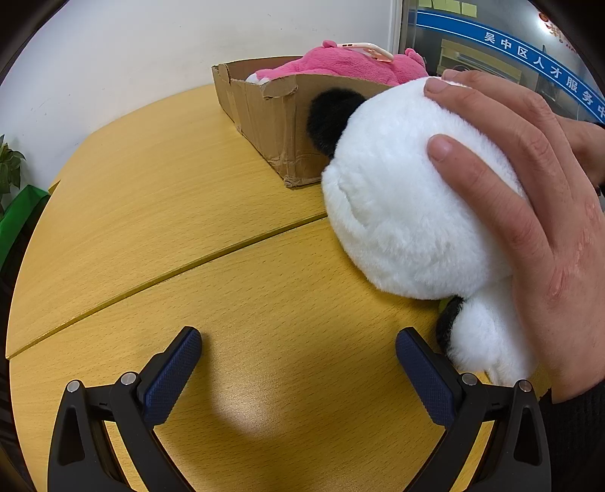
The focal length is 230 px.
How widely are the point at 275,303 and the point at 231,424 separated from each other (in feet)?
0.225

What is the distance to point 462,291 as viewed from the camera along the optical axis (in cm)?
8.1

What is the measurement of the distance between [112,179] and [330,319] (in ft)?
1.006

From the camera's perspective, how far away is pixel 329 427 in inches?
3.38

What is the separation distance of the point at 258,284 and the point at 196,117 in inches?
13.93

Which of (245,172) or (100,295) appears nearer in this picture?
(100,295)

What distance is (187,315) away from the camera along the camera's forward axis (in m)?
0.118

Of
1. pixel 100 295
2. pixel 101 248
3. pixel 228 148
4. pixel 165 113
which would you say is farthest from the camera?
pixel 165 113

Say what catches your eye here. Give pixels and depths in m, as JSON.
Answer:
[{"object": "pink plush", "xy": [348, 66], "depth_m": 0.260}, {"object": "cardboard box", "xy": [272, 114], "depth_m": 0.139}]

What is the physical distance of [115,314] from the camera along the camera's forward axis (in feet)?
0.375

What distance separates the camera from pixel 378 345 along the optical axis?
11.0cm

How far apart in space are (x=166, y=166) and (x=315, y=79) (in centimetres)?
19.0

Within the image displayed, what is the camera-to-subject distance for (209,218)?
0.163 m

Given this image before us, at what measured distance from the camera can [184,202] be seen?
0.175 metres

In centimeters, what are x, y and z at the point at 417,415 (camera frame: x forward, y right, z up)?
(8.6, 6.0, -7.8)

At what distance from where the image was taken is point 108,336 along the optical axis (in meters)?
0.105

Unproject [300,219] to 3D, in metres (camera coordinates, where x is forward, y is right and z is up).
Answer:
(0.162, 0.002, 0.029)
